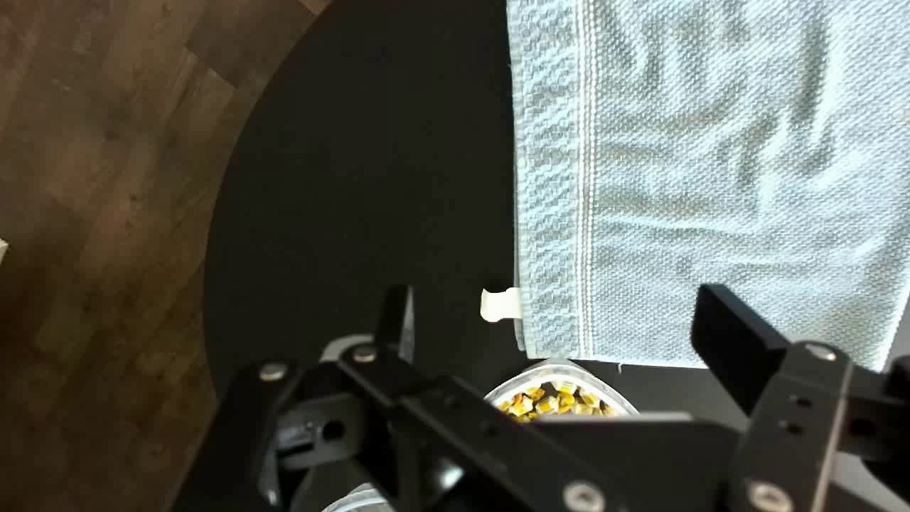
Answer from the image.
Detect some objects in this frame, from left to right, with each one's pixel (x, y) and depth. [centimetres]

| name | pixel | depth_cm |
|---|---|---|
| clear plastic container | [556, 369] | 49.4 |
| light blue towel | [760, 149] | 41.9 |

